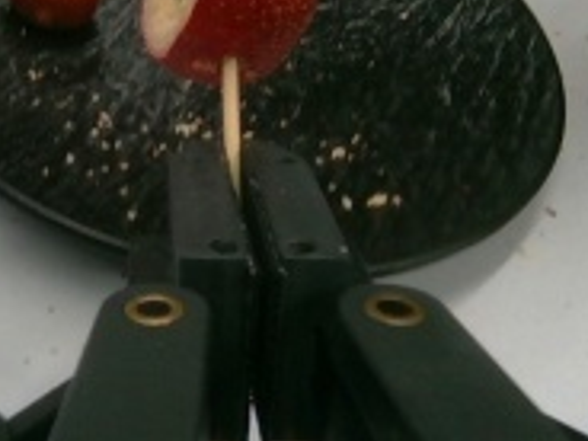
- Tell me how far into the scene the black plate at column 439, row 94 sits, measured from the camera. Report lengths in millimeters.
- Approximately 227mm
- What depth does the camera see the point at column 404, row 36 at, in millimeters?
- Approximately 244mm
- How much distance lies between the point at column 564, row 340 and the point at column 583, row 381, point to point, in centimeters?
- Approximately 1.1cm
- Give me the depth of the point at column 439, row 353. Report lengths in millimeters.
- Approximately 66mm
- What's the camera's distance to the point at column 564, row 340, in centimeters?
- Approximately 19.7cm
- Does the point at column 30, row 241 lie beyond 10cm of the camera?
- Yep
